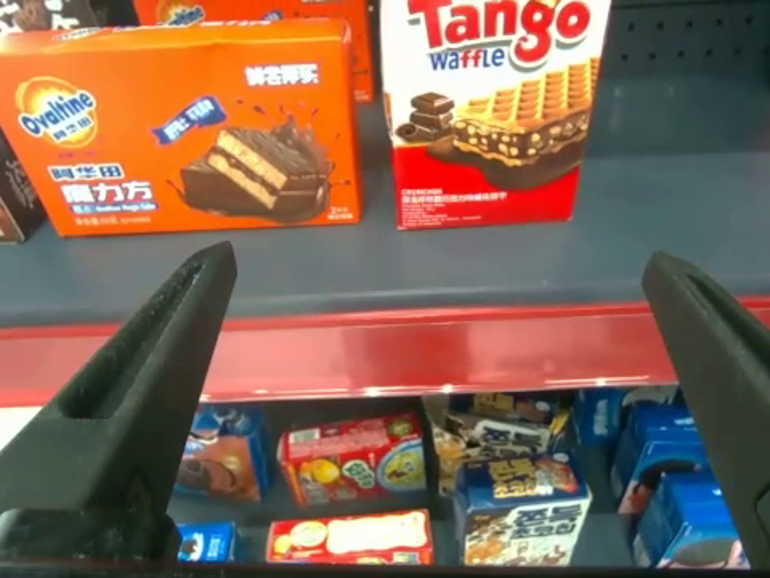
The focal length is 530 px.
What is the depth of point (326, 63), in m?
0.237
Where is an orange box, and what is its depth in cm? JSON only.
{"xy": [178, 127], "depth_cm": 25.7}
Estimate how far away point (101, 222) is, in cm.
29.1
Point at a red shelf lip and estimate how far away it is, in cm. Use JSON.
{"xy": [409, 352], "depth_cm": 24.8}
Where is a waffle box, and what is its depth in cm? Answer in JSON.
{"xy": [491, 63], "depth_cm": 23.4}
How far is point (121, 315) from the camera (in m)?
0.252
